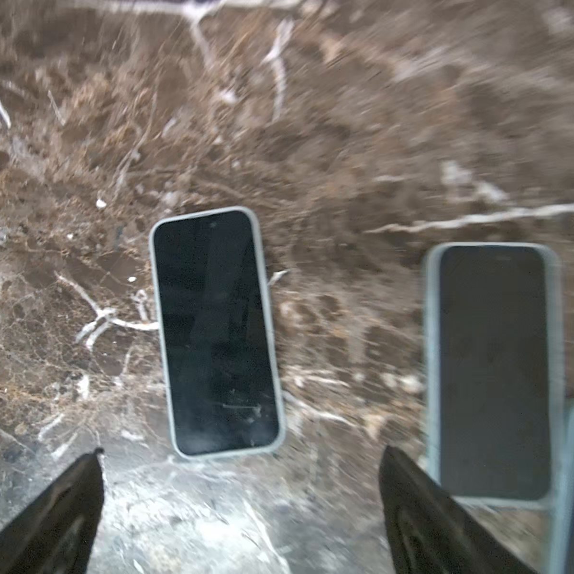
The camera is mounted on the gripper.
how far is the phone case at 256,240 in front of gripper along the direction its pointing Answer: Around 5.6 in.
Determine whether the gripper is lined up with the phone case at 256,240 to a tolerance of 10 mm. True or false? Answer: False.
